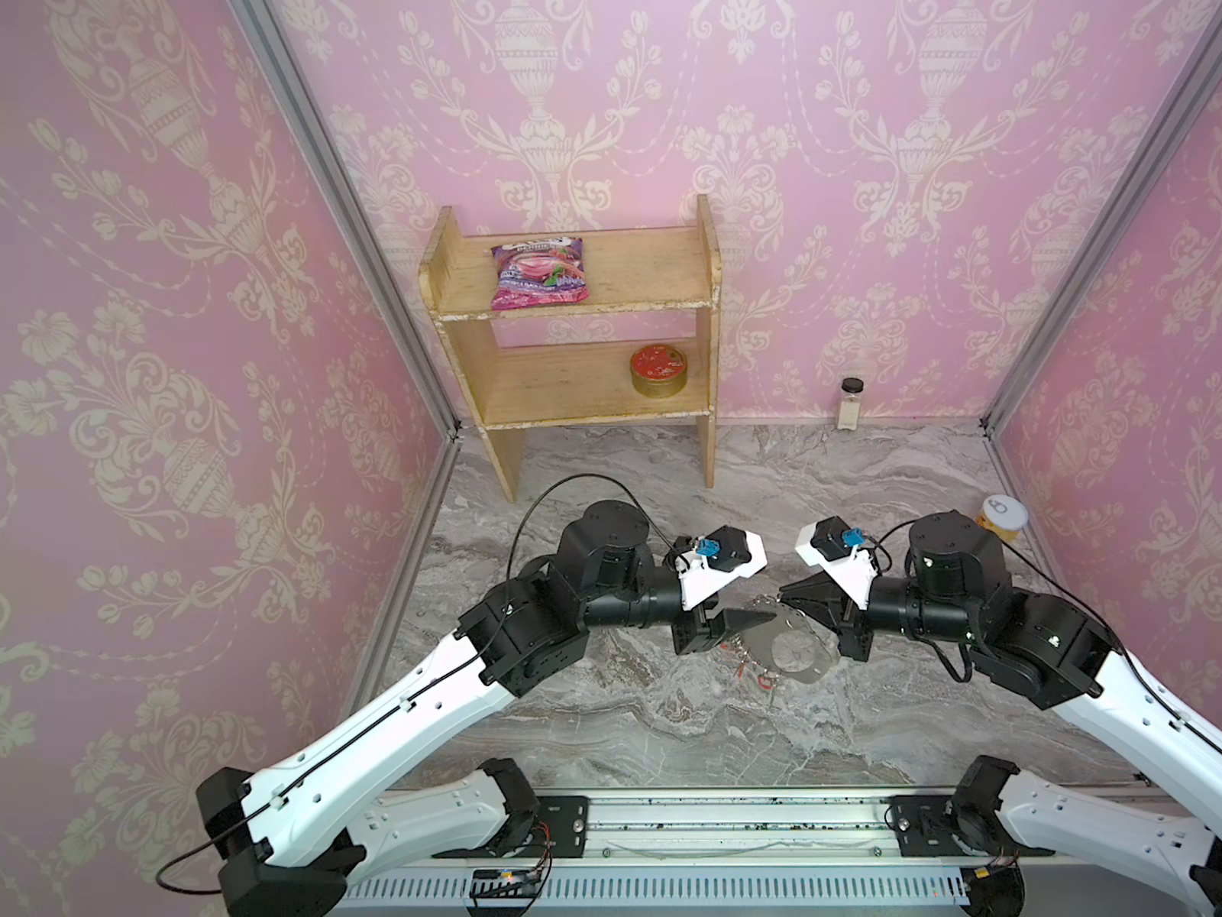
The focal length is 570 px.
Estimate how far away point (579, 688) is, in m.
0.870
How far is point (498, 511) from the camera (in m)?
1.090
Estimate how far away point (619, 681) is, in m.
0.877
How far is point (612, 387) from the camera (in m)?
0.994
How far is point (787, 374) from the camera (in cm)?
117.7
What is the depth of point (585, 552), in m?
0.443
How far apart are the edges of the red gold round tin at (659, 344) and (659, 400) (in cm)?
10.5
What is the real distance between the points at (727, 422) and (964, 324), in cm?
50.8
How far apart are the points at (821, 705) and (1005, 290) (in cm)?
79.7
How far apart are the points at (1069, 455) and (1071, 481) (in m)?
0.049
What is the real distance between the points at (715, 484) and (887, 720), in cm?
51.0
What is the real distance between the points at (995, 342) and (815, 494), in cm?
46.7
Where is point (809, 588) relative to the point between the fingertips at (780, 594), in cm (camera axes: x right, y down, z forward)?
2.4, -1.5, -4.1
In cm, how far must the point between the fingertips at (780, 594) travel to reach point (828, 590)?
7.6
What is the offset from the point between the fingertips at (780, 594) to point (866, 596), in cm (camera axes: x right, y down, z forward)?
7.2, -1.4, -7.9
